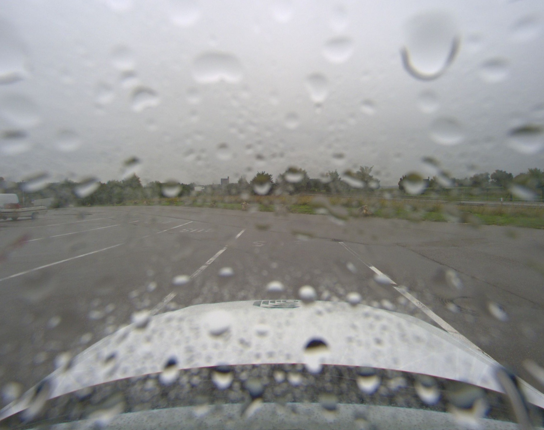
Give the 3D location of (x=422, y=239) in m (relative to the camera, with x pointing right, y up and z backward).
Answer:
(4.73, -0.75, -8.77)

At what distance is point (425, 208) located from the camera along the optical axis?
51.7ft

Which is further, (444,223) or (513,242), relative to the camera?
(444,223)

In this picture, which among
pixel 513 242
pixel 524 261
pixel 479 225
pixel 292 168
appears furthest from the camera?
pixel 292 168

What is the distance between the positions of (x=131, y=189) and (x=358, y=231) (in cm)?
7933

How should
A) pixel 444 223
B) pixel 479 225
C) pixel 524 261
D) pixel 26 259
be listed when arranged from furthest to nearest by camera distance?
1. pixel 444 223
2. pixel 479 225
3. pixel 26 259
4. pixel 524 261

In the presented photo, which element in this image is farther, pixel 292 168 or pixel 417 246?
pixel 292 168

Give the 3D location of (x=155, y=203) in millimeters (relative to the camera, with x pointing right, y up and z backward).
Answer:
(-16441, 1669, -39213)

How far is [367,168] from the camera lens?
6564cm

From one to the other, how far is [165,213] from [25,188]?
259ft

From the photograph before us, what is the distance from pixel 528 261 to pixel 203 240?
28.6ft

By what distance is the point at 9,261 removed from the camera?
6711mm

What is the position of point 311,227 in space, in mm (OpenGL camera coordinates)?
(1772, -515, -12630)

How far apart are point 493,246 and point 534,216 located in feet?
24.4

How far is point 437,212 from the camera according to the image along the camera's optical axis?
15137 mm

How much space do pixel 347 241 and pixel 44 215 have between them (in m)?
21.1

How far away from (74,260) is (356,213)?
1347cm

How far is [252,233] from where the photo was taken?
11149 mm

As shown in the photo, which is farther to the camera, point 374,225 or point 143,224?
point 143,224

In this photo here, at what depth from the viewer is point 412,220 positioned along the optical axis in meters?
13.7

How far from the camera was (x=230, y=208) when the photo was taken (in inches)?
988

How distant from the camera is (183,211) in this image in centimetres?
2481

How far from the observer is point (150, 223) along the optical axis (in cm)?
1533
